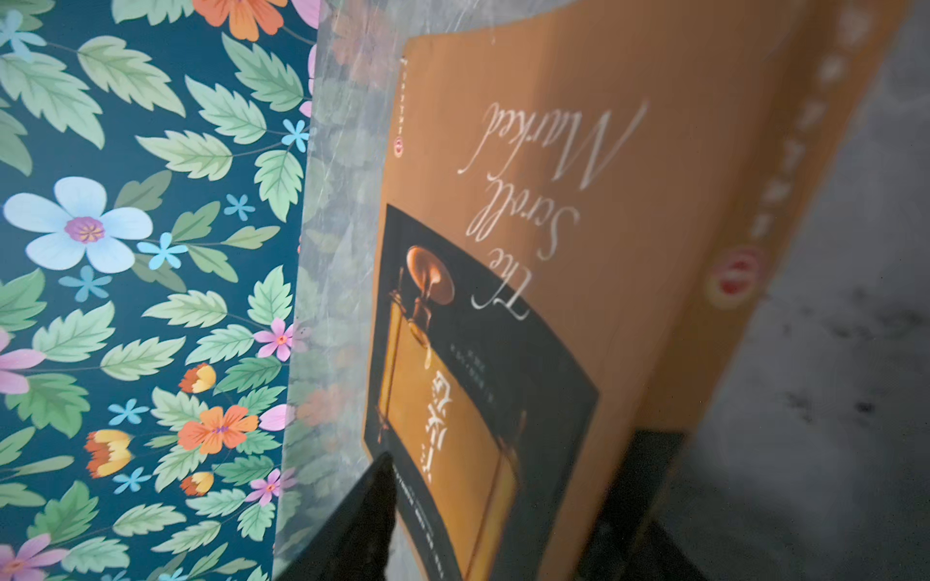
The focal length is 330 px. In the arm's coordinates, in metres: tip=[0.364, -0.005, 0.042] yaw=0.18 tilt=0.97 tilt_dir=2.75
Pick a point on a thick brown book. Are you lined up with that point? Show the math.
Thick brown book: pixel (612, 148)
Where the gripper would land, going straight down: (558, 435)
Gap right in the image ~ 0.033 m
Gap up in the image ~ 0.080 m
Image right, in the arm's axes = (cos(yaw), sin(yaw)) = (cos(0.18), sin(0.18)) = (0.984, 0.179)
Image up, in the arm's axes = (-sin(yaw), cos(yaw)) = (-0.179, 0.984)
Move = gap right * image right + gap up * image up = 0.033 * (0.984, 0.179) + 0.080 * (-0.179, 0.984) = (0.018, 0.085) m
New position = tip + move = (0.364, -0.005) + (0.018, 0.085) = (0.382, 0.080) m
Distance to move = sqrt(0.018**2 + 0.085**2) = 0.087 m
Lined up (within 0.02 m)? 0.087 >= 0.02, so no
